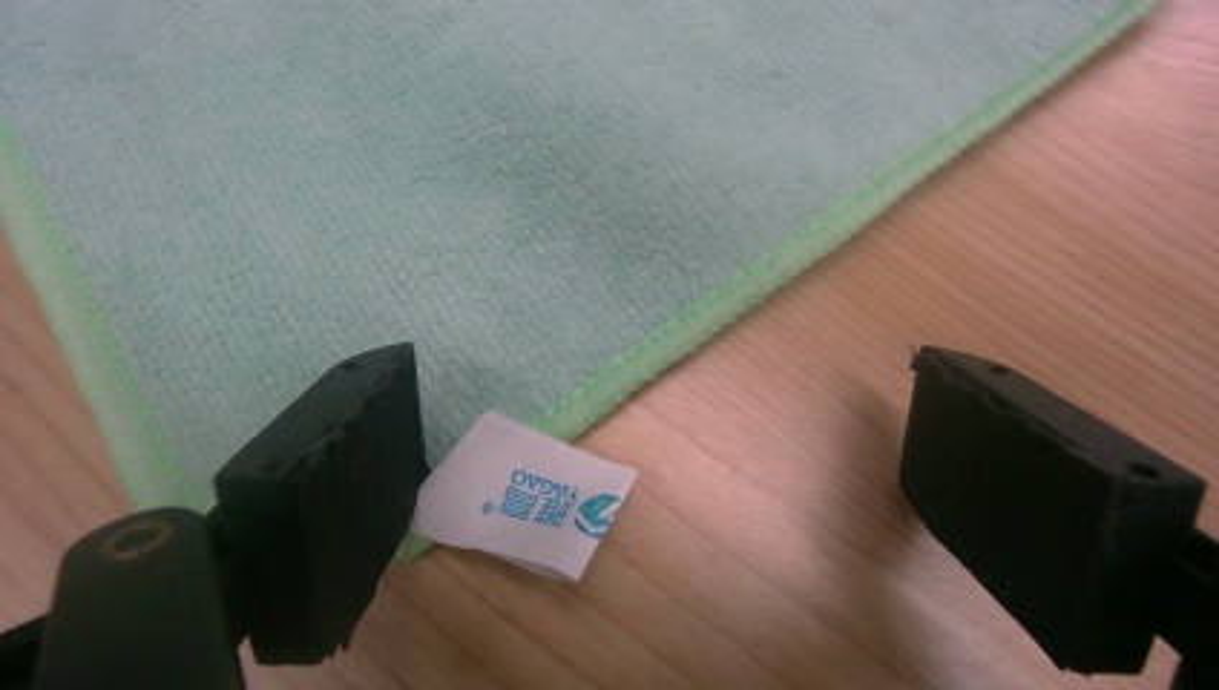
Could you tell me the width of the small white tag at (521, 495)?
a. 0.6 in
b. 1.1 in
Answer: b
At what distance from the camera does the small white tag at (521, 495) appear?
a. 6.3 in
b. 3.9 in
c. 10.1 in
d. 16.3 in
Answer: b
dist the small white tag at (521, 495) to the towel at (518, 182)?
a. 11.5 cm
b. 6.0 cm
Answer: b
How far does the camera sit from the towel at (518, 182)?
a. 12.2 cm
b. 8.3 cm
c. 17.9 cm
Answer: a
